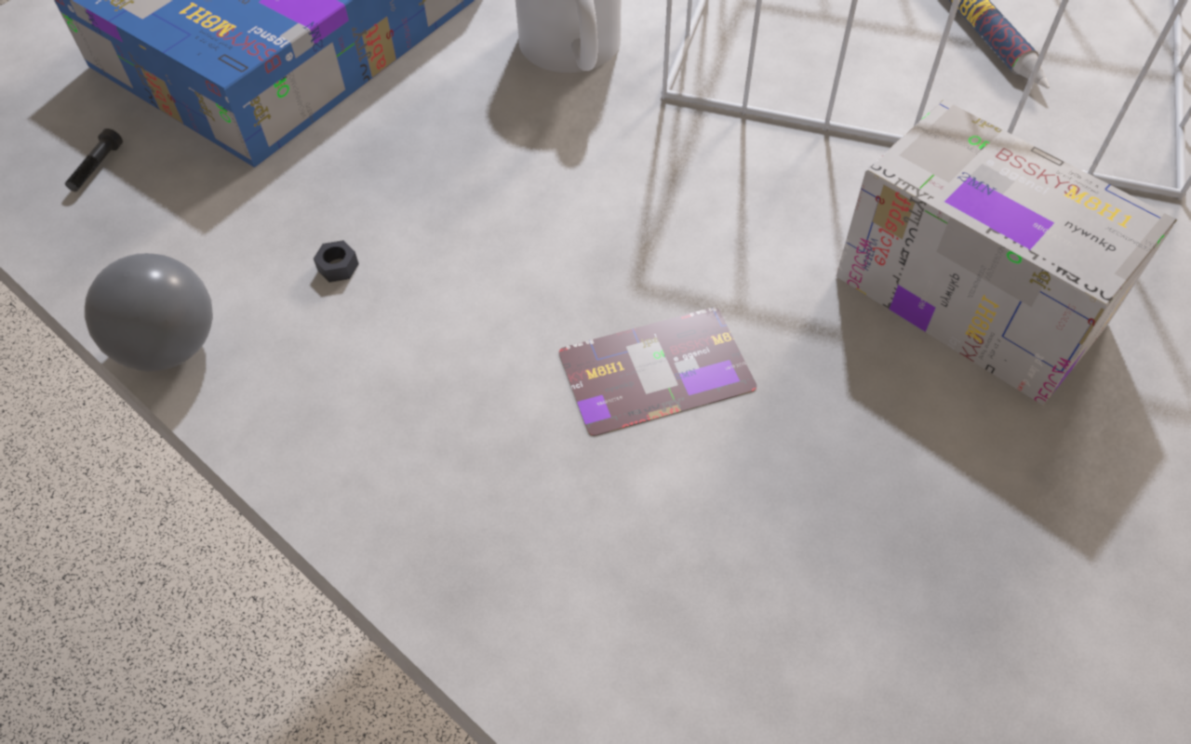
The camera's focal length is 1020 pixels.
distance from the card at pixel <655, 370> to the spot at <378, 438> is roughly 137 mm
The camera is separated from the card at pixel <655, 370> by 499 mm.
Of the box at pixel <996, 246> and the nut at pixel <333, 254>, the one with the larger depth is the nut.
